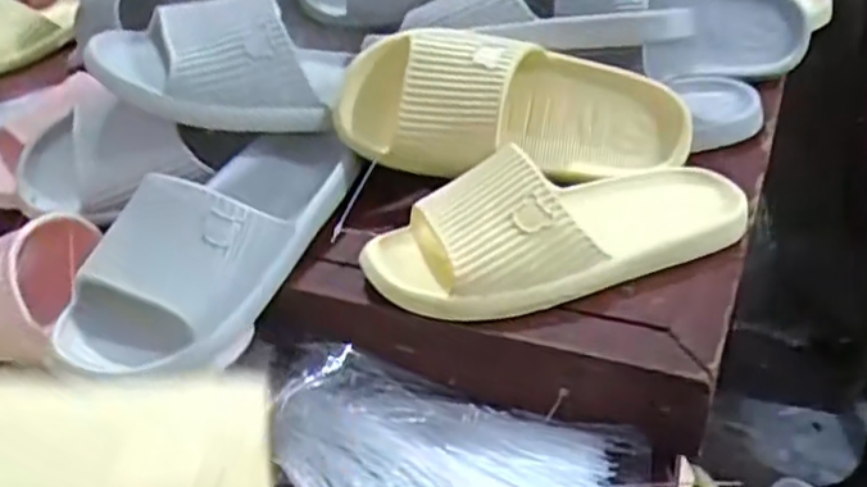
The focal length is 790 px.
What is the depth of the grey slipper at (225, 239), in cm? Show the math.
Edge pixels: (59, 361), (357, 157)
Physical size parallel to the image plane ≈ 23.7 cm
Size in pixels = √((357 − 59)² + (361 − 157)²) = 361 px
Depth = focal length × physical size / size in pixels = 790 × 23.7 / 361 = 51.9 cm
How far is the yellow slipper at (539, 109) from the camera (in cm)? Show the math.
Edge pixels: (335, 104), (692, 116)
Physical size parallel to the image plane ≈ 25.6 cm
Size in pixels = √((692 − 335)² + (116 − 104)²) = 357 px
Depth = focal length × physical size / size in pixels = 790 × 25.6 / 357 = 56.6 cm
